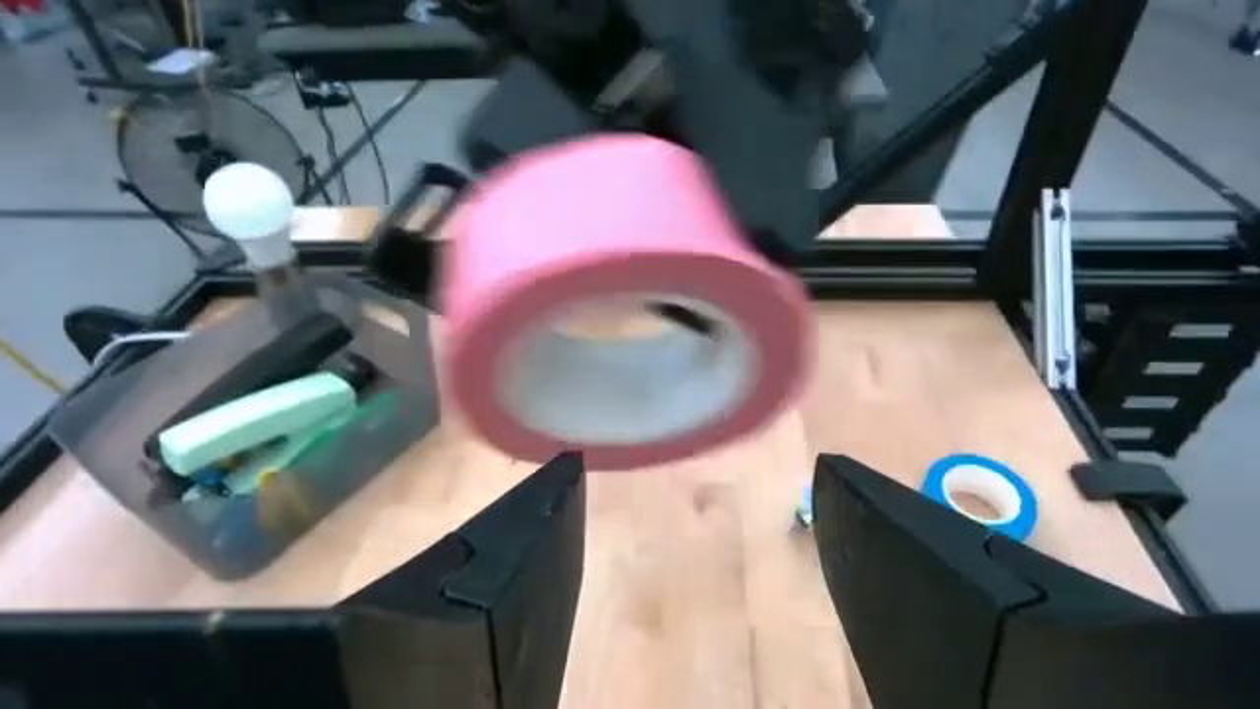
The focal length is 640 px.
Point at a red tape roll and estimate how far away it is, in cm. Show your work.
Location: (593, 227)
Edge pixels: (445, 326), (790, 277)
Span in the image = sqrt((790 - 445)**2 + (326 - 277)**2) = 348 px
True span ~ 5.1 cm
Depth = focal length * true span / span in the image = 640 * 5.1 / 348 = 9.4 cm
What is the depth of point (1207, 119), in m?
2.768
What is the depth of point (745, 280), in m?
0.091
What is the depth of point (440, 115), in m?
3.225
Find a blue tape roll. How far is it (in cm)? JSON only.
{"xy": [959, 473], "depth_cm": 38.2}
